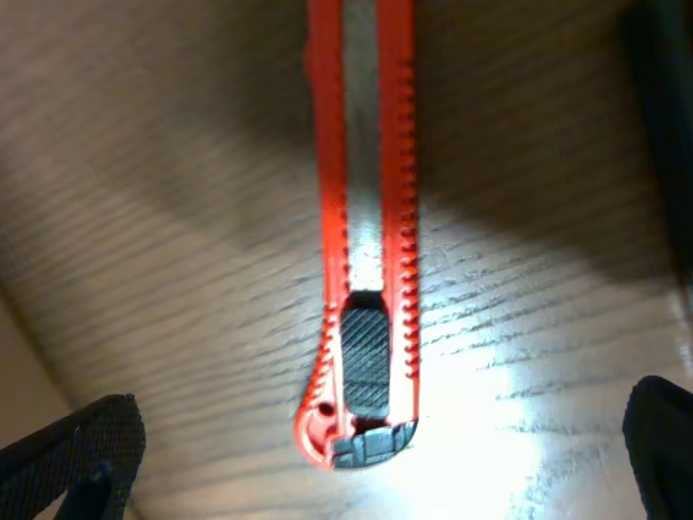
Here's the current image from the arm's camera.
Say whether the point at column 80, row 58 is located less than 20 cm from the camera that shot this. Yes.
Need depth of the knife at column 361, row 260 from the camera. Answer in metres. 0.134 m.
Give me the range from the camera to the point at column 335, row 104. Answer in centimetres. 12.0 cm.
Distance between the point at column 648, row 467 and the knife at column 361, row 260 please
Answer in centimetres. 8.1 cm.
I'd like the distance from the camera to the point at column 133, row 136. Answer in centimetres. 13.7 cm.
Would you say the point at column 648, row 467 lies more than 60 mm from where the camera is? Yes.
